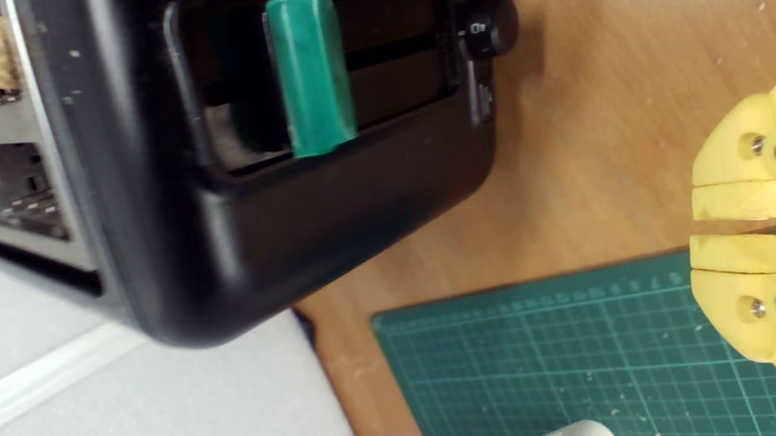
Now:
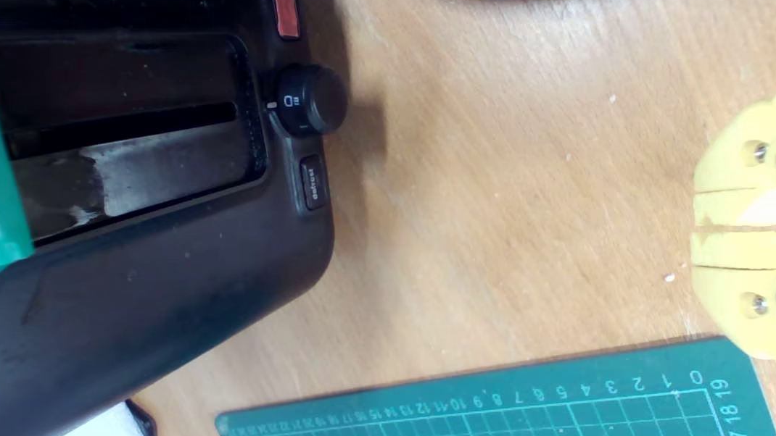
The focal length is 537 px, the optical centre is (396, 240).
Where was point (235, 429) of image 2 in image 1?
[387, 326]
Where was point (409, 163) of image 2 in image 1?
[563, 79]
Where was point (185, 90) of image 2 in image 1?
[404, 23]
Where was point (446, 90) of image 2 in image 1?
[603, 8]
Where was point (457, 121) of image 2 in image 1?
[612, 36]
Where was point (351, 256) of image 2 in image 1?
[503, 169]
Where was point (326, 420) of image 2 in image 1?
[471, 313]
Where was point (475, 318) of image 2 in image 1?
[620, 215]
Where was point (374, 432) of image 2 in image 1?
[515, 321]
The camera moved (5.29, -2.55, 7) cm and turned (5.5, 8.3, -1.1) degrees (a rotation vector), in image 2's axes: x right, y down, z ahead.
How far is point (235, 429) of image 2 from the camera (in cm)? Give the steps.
Same point in image 1: (387, 326)
Lens distortion: small
With the camera's turn undone = (387, 326) rotated by (-5.5, -8.3, 1.1) degrees = (305, 381)
Parallax in x = 305 - 235 = 70 px
Pixels from centre = 305 - 396 = -91 px
Depth = (focal length * move right - pixels from centre * move ahead) / parallax = (537 * 5.29 - (-91) * 7) / 70 = (2840.73 - (-637)) / 70 = 3477.73 / 70 = 49.7 cm
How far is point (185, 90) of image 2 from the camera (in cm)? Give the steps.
Same point in image 1: (404, 23)
Lens distortion: small
With the camera's turn undone = (404, 23) rotated by (-5.5, -8.3, 1.1) degrees = (330, 79)
Parallax in x = 330 - 185 = 145 px
Pixels from centre = 330 - 396 = -66 px
Depth = (focal length * move right - pixels from centre * move ahead) / parallax = (537 * 5.29 - (-66) * 7) / 145 = (2840.73 - (-462)) / 145 = 3302.73 / 145 = 22.8 cm
